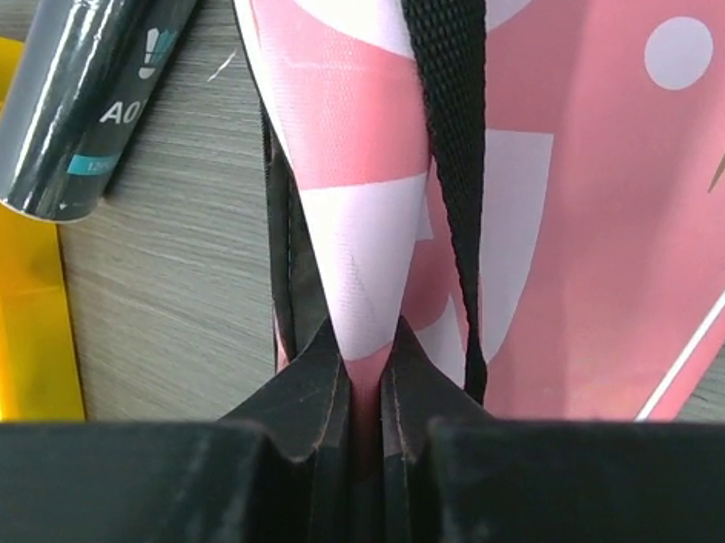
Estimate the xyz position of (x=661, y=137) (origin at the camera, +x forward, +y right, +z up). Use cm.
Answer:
(18.8, 9.6, 4.3)

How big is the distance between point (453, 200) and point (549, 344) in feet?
0.40

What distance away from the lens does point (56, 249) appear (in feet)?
1.38

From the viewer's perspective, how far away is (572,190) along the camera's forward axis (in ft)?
0.65

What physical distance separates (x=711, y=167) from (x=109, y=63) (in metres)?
0.27

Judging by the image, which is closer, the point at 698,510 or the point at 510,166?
the point at 698,510

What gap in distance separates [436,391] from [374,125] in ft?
0.14

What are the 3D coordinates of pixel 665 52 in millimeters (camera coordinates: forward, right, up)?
(181, 94, 68)

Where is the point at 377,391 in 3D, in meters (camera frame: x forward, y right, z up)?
(0.101, 0.003, -0.020)

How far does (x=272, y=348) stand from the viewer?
12.57 inches

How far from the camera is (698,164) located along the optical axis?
0.18m

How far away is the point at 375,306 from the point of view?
0.329 ft

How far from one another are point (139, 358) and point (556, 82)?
0.31 m

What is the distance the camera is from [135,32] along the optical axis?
294 mm

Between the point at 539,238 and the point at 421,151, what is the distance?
11.8cm

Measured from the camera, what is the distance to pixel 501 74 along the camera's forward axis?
190 mm

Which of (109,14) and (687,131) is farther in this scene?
(109,14)

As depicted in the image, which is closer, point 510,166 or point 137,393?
point 510,166

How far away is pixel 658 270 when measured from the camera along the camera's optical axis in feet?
0.64

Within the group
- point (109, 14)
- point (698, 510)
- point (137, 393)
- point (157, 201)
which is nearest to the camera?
point (698, 510)

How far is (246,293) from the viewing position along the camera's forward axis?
327 mm

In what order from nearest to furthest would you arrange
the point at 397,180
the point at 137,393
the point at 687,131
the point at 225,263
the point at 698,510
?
the point at 698,510
the point at 397,180
the point at 687,131
the point at 225,263
the point at 137,393
